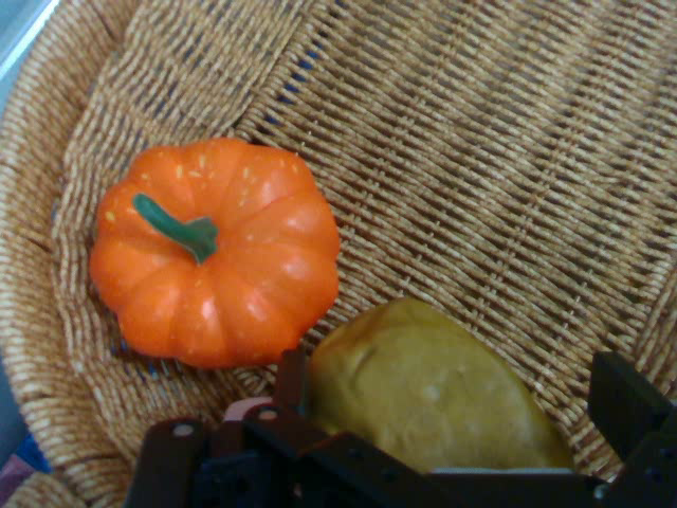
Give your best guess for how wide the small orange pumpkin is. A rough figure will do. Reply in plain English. 78 millimeters wide.
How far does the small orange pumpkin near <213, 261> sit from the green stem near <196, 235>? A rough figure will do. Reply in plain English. It's about 10 millimeters.
